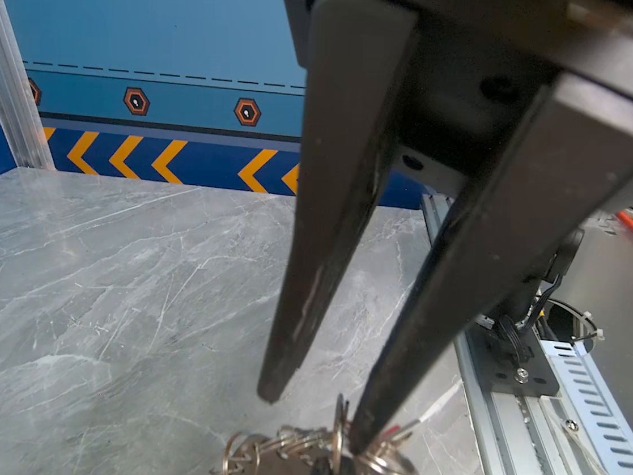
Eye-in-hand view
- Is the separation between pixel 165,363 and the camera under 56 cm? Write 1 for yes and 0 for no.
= 1
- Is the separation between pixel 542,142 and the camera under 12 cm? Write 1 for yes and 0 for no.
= 1
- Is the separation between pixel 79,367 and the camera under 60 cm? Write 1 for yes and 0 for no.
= 1
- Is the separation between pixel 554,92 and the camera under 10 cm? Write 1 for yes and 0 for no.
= 1
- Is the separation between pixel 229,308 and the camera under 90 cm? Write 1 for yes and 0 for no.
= 1
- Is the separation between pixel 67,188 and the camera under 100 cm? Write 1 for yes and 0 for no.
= 1
